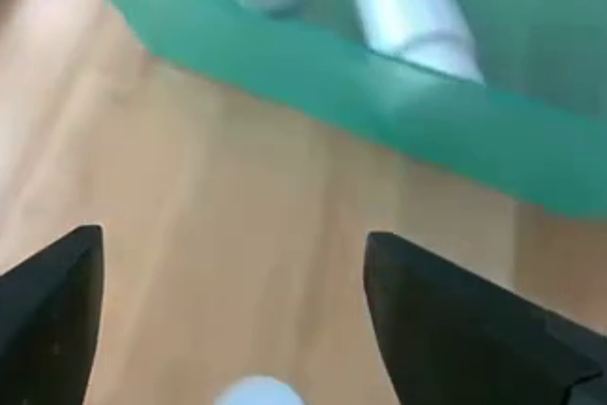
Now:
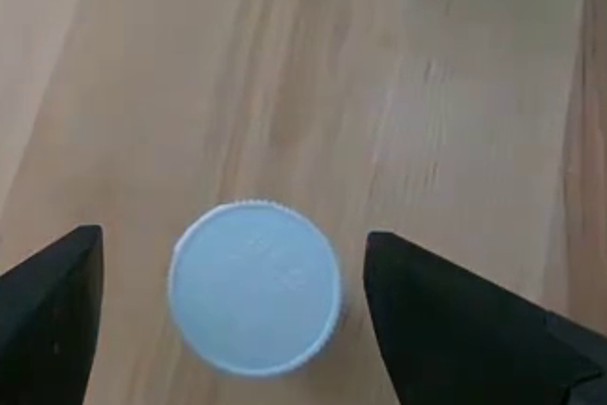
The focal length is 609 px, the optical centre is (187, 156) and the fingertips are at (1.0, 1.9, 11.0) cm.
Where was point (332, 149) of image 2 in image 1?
[338, 347]
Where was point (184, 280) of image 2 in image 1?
out of view
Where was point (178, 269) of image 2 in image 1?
out of view
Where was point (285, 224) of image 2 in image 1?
[281, 394]
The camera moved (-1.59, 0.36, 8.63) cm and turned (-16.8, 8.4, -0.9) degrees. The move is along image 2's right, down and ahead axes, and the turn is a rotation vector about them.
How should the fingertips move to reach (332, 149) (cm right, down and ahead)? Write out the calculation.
In image 1: (338, 347)
Lens distortion: small
Without the rotation = (338, 347) rotated by (16.8, -8.4, 0.9) degrees = (239, 161)
Shift in x = 239 − 332 = -93 px
Pixels from centre = 239 − 187 = 52 px
Depth = (focal length × move right − pixels from centre × move ahead) / shift = (609 × (-1.59) − 52 × 8.63) / (-93) = (-968.31 − 448.76) / (-93) = -1417.07 / (-93) = 15.2 cm
Right of the camera = (x − centre x) × depth / focal length = (332 − 187) × 15.2 / 609 = 3.6 cm
Down from the camera = (y − centre y) × depth / focal length = (149 − 156) × 15.2 / 609 = -0.2 cm
From the fingertips = (right, down, depth) − fingertips = (3.6, -0.2, 15.2) − (1.0, 1.9, 11.0) = (2.6, -2.1, 4.2) cm
Would the fingertips close on that exact spot? no
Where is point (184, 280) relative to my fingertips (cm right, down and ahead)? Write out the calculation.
In image 1: out of view, so can't triangulate
Estimated depth ≈ 10.0 cm
Right of the camera = (x − centre x) × depth / focal length = (184 − 187) × 10.0 / 609 = 0.0 cm
Down from the camera = (y − centre y) × depth / focal length = (280 − 156) × 10.0 / 609 = 2.0 cm
From the fingertips = (right, down, depth) − fingertips = (0.0, 2.0, 10.0) − (1.0, 1.9, 11.0) = (-1.0, 0.1, -1.0) cm
Would the fingertips close on that exact spot? yes
